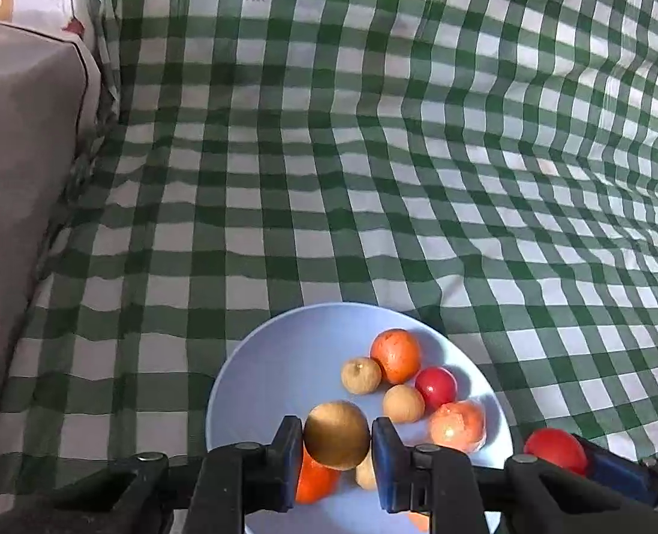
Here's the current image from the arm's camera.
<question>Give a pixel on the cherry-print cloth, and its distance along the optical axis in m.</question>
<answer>I'd need a view that shows the cherry-print cloth, and this one doesn't.</answer>
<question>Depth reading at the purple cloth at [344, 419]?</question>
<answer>I can't find the purple cloth in this picture.</answer>
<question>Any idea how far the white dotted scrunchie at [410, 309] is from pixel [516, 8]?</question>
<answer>This image doesn't seem to have a white dotted scrunchie in it.</answer>
<question>Is the green checked cloth at [412, 160] more in the foreground than pixel [59, 453]? Yes or no?</question>
<answer>No.</answer>
<question>Point to a pale blue plate, then give the depth in m.</question>
<answer>[279, 364], 0.276 meters</answer>
